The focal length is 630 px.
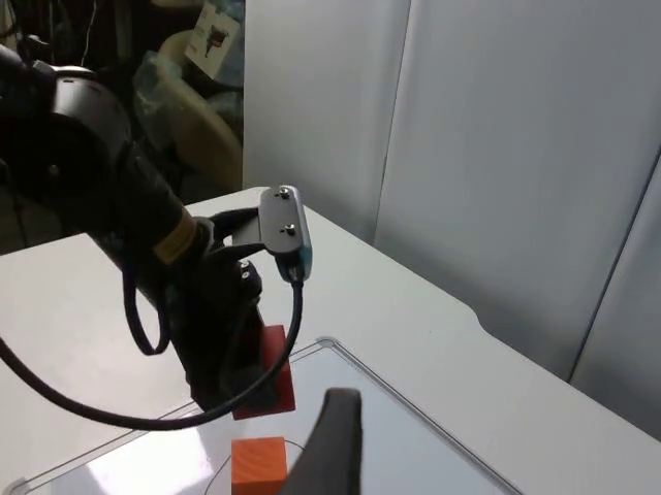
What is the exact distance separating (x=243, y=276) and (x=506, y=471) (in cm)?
39.2

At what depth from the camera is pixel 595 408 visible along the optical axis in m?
0.760

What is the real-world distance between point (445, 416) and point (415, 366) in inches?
3.34

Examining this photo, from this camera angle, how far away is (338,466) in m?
0.088

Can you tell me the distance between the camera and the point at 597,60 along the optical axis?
0.711 m

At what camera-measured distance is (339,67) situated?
1.020m

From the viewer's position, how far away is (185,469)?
0.608 meters

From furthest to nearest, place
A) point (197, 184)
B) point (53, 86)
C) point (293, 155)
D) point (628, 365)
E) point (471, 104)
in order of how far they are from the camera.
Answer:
point (197, 184) > point (293, 155) > point (471, 104) > point (628, 365) > point (53, 86)

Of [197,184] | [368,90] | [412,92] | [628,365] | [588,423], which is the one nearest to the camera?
[588,423]

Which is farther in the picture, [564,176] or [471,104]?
[471,104]

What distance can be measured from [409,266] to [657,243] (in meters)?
0.402

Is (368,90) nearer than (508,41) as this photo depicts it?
No

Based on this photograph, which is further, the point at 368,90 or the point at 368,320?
the point at 368,90

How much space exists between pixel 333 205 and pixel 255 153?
241 mm

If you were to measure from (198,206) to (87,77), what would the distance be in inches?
29.33

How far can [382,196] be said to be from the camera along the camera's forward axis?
3.423ft

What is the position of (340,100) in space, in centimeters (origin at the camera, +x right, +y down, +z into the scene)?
(1.7, -27.5, 104.6)

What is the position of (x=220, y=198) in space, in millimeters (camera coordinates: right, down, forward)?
(-193, -119, 1109)

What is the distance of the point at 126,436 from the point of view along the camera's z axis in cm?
63.6

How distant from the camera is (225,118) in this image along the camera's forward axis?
1.966 m

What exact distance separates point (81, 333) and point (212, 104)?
1349 mm

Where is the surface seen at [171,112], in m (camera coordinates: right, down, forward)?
(-0.513, -0.498, 2.056)

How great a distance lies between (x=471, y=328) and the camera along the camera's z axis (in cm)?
86.9
